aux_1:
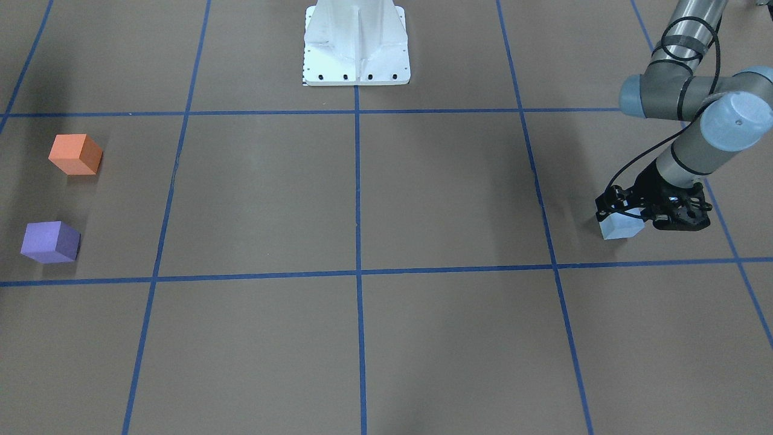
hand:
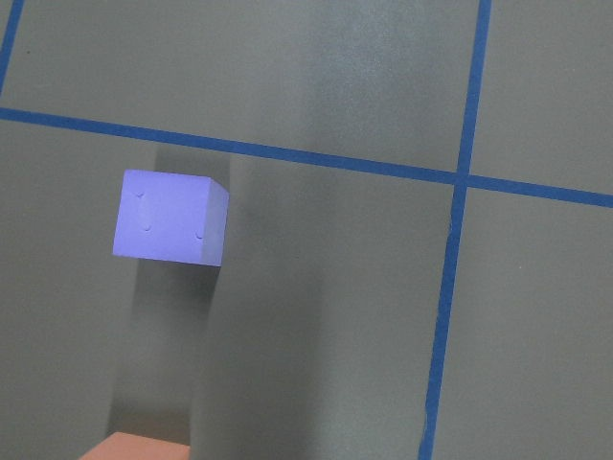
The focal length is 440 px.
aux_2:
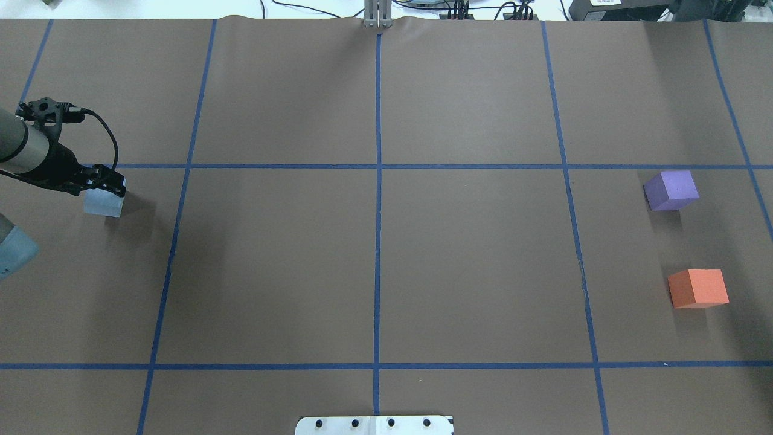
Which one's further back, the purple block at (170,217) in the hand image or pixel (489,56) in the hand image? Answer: pixel (489,56) in the hand image
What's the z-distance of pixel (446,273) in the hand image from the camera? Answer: 0.349 m
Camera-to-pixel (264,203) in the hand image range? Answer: 0.361 m
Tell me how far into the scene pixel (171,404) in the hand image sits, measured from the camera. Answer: 0.347 m
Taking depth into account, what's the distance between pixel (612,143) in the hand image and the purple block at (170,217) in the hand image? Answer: 0.348 m
